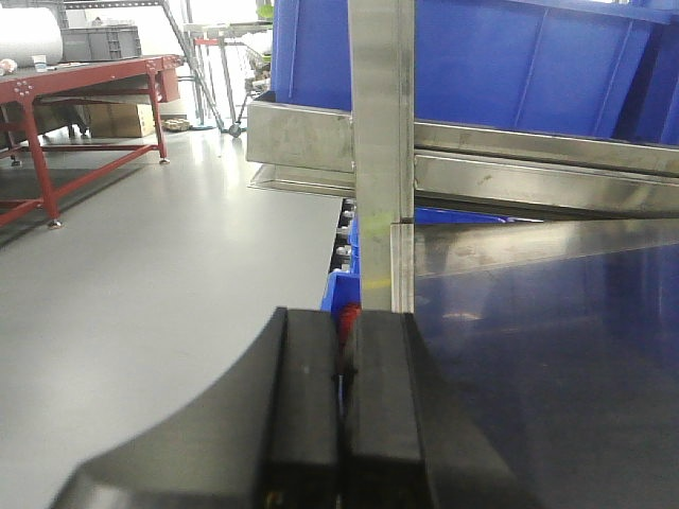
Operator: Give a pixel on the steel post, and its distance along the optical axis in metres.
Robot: (381, 138), 0.54 meters
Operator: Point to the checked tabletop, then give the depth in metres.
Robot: This photo doesn't show any checked tabletop.
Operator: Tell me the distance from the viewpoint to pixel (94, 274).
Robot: 2.17 meters.
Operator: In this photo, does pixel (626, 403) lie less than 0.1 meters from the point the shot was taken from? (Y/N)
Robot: N.
